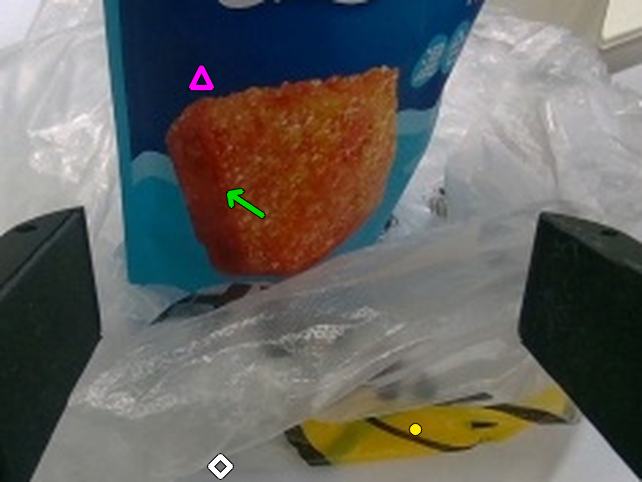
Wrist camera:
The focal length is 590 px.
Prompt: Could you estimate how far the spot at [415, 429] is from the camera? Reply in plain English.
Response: The spot at [415, 429] sits about 20 centimeters away.

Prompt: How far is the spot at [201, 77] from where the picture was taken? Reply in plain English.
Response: About 14 centimeters from the camera.

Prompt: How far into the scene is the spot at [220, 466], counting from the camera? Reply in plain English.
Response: It's about 19 centimeters away.

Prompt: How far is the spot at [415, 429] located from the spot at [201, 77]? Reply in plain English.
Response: ~13 centimeters

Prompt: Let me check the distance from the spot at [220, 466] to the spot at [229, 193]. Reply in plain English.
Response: Approximately 9 centimeters.

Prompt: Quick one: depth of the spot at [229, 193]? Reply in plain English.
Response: Maybe 17 centimeters.

